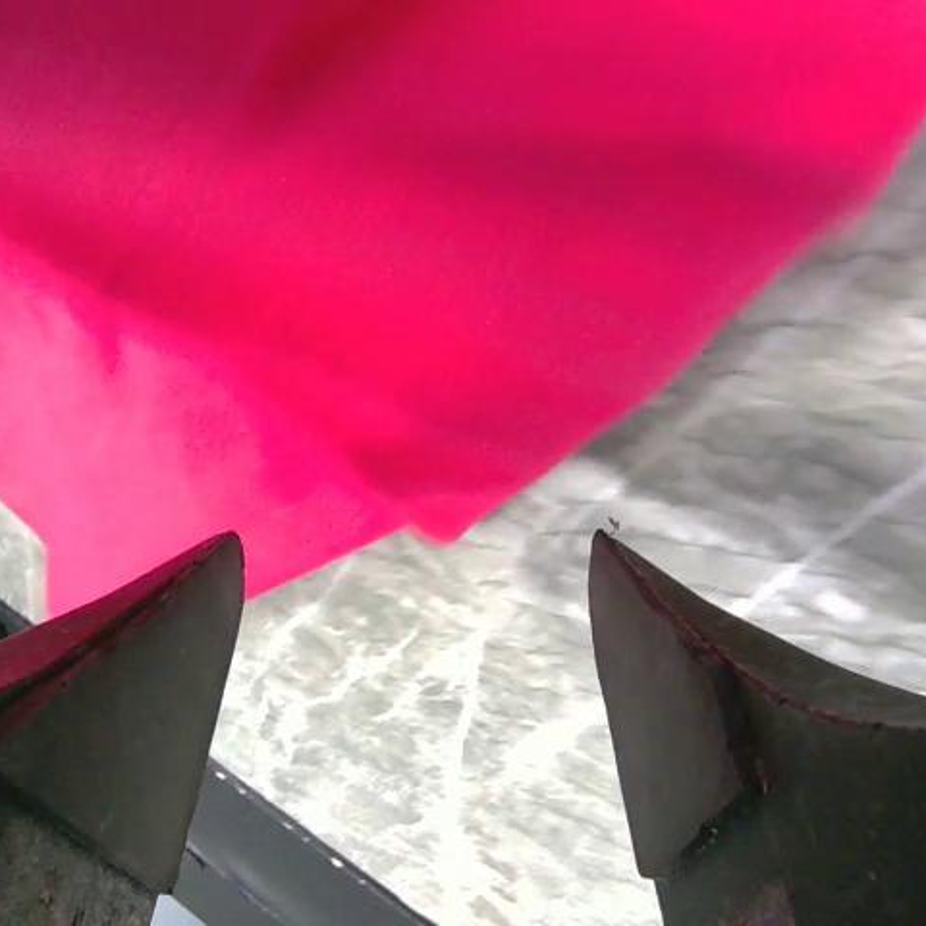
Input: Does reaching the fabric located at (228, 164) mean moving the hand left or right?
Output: left
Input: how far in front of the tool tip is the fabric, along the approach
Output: 3.8in
